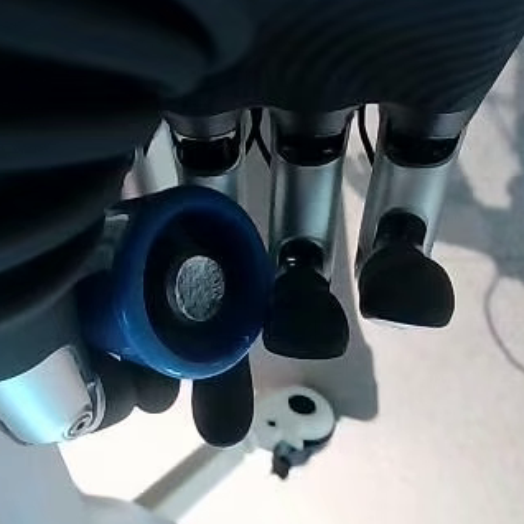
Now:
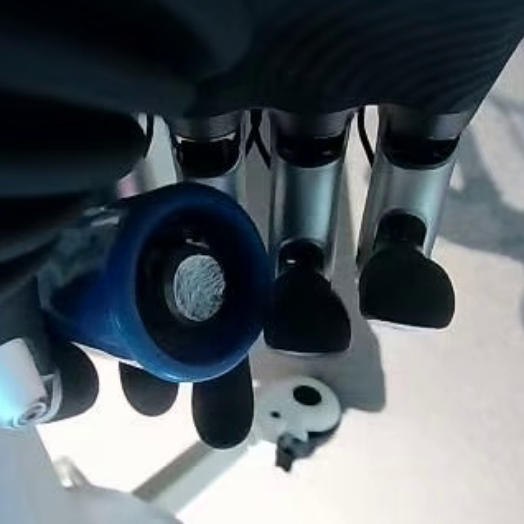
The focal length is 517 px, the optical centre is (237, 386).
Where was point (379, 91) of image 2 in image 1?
on the gripper
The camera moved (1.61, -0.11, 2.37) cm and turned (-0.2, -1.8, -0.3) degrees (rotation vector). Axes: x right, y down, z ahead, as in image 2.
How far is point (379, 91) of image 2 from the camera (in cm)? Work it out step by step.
In image 1: it moves with the camera, so can't triangulate
Depth ~ 8.5 cm
